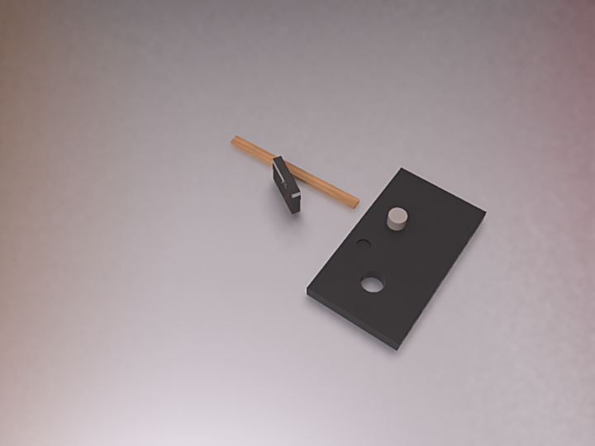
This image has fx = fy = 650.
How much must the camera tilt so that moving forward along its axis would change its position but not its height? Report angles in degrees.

56

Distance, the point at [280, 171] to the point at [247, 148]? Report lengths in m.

0.08

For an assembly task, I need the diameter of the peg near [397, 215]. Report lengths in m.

0.02

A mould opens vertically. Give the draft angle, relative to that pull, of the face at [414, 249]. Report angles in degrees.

90

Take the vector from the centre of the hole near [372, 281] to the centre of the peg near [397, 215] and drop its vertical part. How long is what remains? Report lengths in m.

0.08

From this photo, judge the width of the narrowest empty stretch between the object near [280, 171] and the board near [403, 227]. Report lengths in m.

0.07

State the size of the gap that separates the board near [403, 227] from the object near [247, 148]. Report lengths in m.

0.02

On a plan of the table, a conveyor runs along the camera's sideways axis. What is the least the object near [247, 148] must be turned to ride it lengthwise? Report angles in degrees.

33

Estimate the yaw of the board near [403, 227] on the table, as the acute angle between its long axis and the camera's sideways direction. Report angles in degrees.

55

